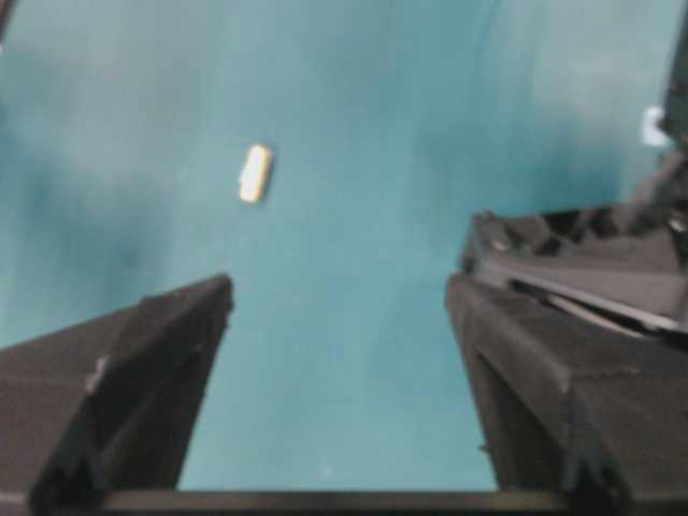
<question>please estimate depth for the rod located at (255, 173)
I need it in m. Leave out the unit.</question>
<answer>0.322</answer>
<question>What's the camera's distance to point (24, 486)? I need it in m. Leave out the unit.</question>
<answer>0.079</answer>
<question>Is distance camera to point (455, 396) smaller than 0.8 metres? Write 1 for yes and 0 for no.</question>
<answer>1</answer>
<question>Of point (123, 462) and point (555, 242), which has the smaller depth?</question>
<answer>point (123, 462)</answer>
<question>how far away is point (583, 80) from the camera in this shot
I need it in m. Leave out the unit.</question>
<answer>0.334</answer>
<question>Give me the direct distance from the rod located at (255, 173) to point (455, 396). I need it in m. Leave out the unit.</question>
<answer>0.137</answer>
